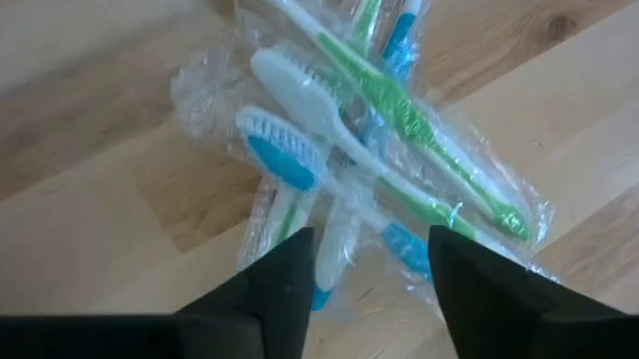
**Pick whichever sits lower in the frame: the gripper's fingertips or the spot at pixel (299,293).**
the spot at pixel (299,293)

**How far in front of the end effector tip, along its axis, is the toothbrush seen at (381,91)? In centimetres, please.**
2.5

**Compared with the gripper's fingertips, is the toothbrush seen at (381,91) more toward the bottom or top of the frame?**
top

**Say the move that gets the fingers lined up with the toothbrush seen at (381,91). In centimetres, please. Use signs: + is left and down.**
-0.2, -4.2

